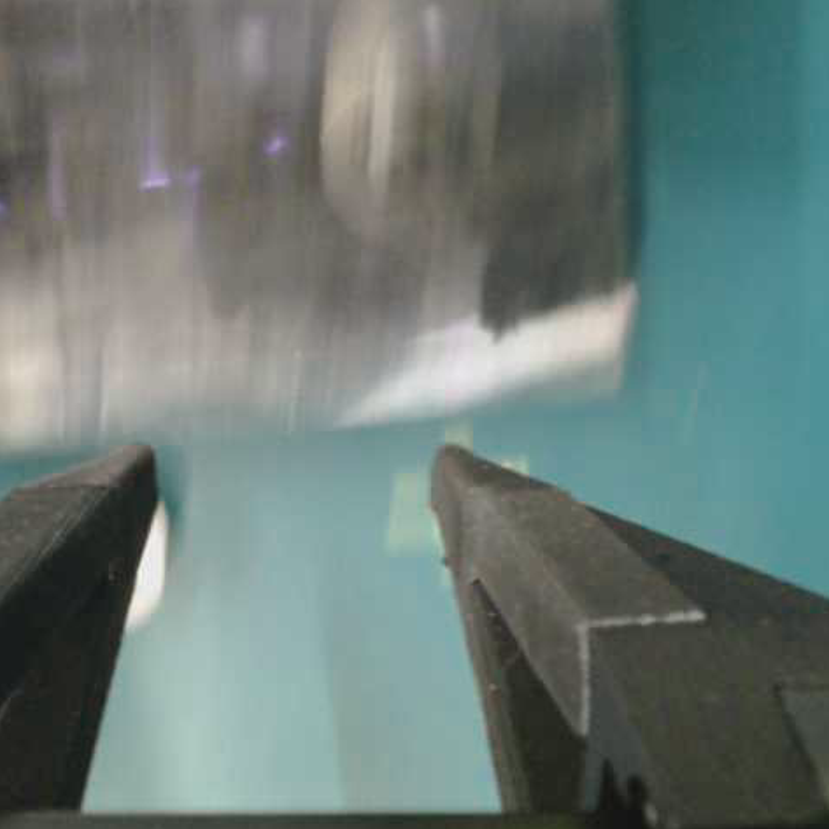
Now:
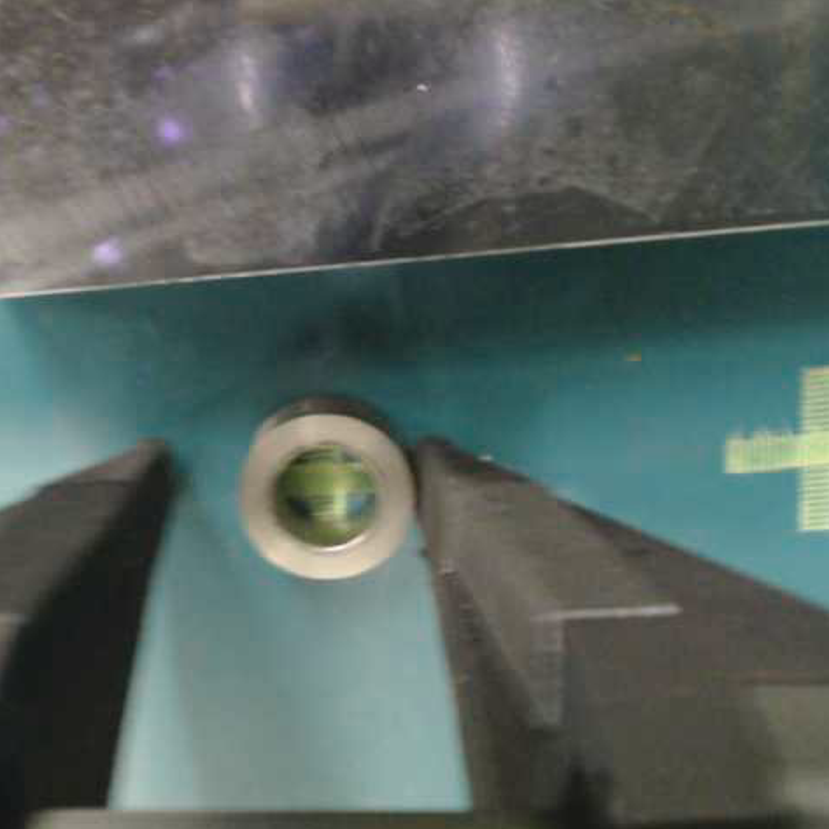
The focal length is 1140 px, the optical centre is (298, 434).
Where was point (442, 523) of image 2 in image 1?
on the gripper
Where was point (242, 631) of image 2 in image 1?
hidden
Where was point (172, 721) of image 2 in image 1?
hidden
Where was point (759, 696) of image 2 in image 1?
on the gripper
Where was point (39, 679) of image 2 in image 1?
on the gripper
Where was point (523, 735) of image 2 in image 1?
on the gripper
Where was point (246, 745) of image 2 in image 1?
hidden
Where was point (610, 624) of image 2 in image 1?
on the gripper
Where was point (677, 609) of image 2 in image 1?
on the gripper
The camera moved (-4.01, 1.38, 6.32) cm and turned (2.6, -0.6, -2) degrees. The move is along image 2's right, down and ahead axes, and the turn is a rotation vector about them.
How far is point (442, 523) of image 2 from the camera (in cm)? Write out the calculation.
In image 1: it moves with the camera, so can't triangulate
Depth ≈ 13.9 cm
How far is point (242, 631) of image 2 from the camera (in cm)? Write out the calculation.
In image 1: hidden, so can't triangulate
Depth ≈ 17.9 cm
